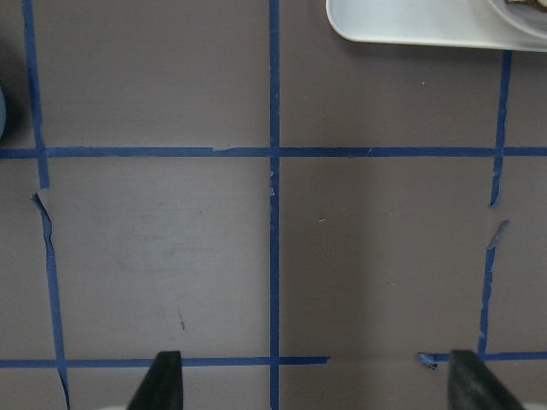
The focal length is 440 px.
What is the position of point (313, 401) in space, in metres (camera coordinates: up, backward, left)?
(-0.230, -0.511, -0.046)

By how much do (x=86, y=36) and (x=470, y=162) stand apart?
41.5cm

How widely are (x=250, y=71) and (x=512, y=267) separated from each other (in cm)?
35.8

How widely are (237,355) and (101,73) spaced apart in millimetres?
336

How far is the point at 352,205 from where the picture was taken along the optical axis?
0.471m

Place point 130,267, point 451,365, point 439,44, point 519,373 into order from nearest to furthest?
point 451,365
point 439,44
point 130,267
point 519,373

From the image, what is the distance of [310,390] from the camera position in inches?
20.02

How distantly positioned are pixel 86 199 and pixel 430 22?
39.8cm

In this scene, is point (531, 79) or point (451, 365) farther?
point (531, 79)

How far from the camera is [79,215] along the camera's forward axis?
1.529 feet

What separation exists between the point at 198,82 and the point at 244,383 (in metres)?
0.337

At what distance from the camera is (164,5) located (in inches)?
17.04

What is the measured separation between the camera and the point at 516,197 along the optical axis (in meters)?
0.473

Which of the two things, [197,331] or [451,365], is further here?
[197,331]

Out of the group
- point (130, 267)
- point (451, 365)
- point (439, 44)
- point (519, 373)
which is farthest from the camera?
point (519, 373)

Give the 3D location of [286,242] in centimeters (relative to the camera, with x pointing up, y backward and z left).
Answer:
(-4.1, -47.7, -1.4)

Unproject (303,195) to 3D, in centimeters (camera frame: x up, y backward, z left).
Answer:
(1.1, -46.8, -3.2)

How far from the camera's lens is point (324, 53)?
0.444 meters

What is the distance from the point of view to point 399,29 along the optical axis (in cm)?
43.9

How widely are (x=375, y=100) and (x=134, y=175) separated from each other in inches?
10.34

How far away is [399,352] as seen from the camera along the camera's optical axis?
50.2 cm

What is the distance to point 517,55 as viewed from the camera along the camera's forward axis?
448mm

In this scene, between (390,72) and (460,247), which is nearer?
(390,72)
